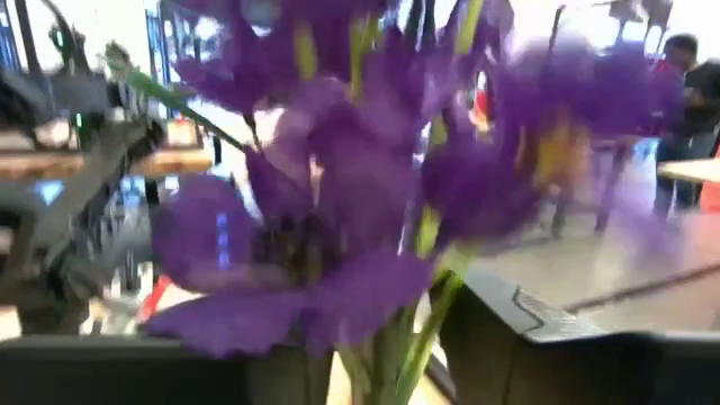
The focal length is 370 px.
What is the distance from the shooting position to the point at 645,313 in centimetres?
185.1

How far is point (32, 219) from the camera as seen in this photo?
0.216m

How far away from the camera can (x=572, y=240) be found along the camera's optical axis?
2730mm

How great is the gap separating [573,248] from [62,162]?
2917 mm

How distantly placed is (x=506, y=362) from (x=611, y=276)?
2685 millimetres

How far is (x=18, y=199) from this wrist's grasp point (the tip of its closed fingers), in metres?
0.230

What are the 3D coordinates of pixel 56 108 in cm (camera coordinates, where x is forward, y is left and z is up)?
(33.9, 28.3, 8.6)

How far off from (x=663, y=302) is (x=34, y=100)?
2609mm

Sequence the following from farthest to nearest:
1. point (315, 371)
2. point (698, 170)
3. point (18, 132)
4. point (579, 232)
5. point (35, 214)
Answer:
point (579, 232)
point (698, 170)
point (18, 132)
point (35, 214)
point (315, 371)

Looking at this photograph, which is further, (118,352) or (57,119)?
(57,119)

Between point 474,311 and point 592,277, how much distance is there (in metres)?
2.606

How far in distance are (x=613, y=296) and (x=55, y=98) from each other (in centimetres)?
243.1

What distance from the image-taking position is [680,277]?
224.0cm

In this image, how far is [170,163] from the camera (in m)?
1.258

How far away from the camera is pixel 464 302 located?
0.078 m

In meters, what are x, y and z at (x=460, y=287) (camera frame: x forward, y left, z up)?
(0.079, -0.022, -0.019)

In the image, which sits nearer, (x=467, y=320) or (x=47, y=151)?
(x=467, y=320)

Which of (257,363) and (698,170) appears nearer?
(257,363)

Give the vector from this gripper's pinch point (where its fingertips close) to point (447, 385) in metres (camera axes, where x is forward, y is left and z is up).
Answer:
(0.275, -0.083, -0.177)

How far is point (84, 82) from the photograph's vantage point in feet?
1.316

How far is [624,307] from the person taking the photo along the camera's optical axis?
6.232ft

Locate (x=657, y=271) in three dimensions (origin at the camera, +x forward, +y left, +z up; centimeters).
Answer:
(231.0, -191.1, -45.9)

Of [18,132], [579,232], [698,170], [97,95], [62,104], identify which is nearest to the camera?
[18,132]

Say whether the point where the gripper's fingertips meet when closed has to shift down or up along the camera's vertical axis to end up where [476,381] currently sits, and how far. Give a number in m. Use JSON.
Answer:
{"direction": "down", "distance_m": 0.018}

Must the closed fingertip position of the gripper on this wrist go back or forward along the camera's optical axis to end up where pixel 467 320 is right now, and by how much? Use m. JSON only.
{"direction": "back", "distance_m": 0.032}

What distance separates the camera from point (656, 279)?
2205mm
